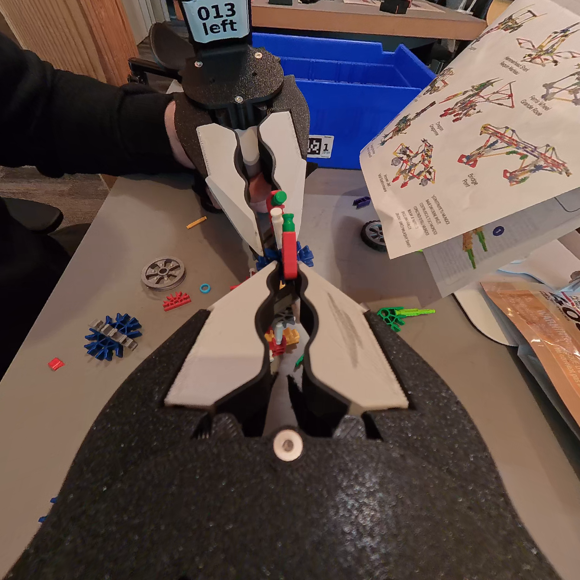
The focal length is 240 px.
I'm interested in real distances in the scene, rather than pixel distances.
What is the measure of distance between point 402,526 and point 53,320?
268 millimetres

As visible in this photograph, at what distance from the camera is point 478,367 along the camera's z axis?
19.8 centimetres

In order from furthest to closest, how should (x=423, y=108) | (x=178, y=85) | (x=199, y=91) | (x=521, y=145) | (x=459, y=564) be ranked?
(x=178, y=85)
(x=423, y=108)
(x=199, y=91)
(x=521, y=145)
(x=459, y=564)

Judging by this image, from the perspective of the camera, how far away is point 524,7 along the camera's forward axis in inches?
6.80

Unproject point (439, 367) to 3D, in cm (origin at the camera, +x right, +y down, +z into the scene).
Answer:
(12.0, 6.2, 19.7)

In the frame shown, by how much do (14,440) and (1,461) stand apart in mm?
11

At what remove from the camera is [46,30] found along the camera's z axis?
487 mm

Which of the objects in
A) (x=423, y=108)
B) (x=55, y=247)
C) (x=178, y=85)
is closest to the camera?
(x=423, y=108)

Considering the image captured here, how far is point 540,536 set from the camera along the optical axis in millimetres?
141

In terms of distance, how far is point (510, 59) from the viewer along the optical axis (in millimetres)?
159

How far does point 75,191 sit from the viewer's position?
145.9cm

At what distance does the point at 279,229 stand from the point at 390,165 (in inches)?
4.57

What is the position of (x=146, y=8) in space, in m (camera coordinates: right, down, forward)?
(-2.001, -3.941, 3.405)

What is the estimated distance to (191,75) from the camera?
0.172m

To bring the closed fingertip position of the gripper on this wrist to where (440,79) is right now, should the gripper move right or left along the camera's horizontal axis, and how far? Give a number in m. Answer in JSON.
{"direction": "right", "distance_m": 0.120}

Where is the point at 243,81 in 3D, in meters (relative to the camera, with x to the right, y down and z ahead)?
(-0.033, -0.148, 0.172)

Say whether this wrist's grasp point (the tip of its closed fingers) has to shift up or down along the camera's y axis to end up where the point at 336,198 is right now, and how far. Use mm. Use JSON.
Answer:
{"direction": "up", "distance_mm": 105}

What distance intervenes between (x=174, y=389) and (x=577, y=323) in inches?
12.59

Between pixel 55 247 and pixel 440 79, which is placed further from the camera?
pixel 55 247

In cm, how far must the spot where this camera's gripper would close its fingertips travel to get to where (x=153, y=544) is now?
12.8

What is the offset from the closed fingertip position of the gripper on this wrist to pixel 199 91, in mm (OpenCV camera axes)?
(-63, -123, 16)

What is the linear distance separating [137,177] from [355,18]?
2.140 feet

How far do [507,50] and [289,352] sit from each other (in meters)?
0.259

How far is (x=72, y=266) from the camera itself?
23.3 centimetres

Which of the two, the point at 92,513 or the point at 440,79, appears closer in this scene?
the point at 92,513

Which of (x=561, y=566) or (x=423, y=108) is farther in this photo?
(x=423, y=108)

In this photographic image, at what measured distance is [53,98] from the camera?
0.860ft
